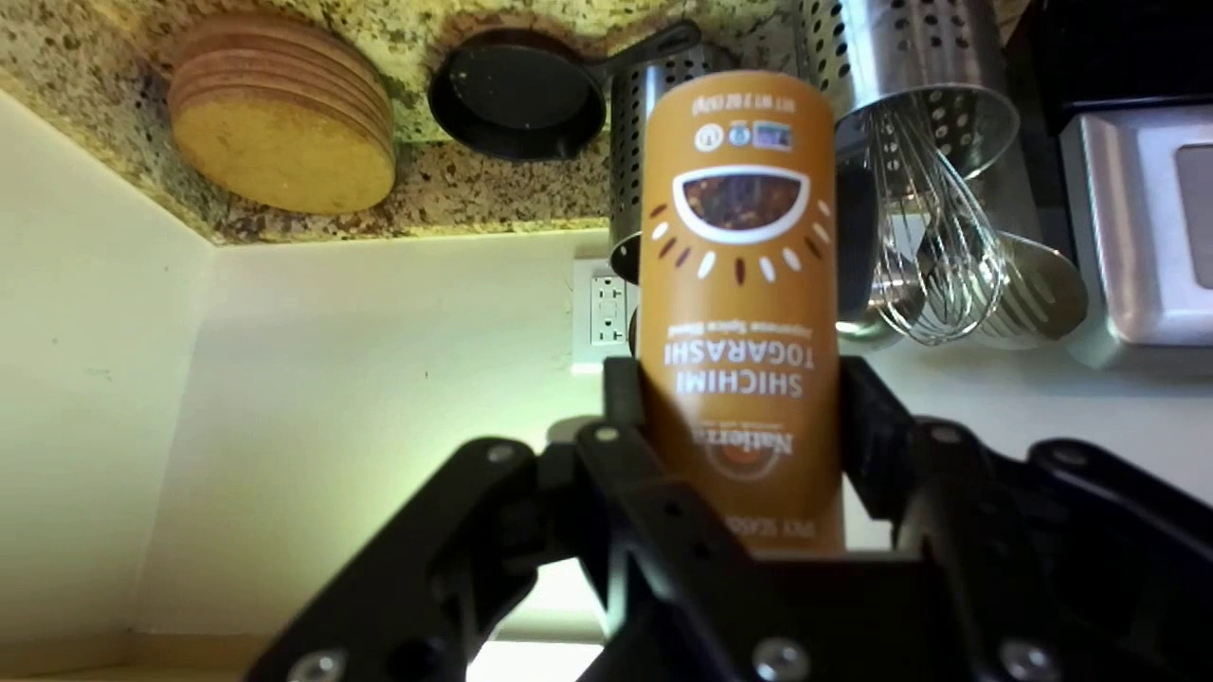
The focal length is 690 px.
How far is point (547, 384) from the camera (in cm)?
64.1
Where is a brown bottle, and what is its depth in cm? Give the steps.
Position in the image: (739, 344)
Endpoints: (640, 317), (834, 312)
Size in the image = √((834 − 640)² + (317 − 312)²) = 194 px
Physical size ≈ 4.4 cm
Depth = focal length × physical size ÷ size in the image = 690 × 4.4 ÷ 194 = 15.6 cm
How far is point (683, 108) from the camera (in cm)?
16.4
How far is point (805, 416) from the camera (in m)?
0.146
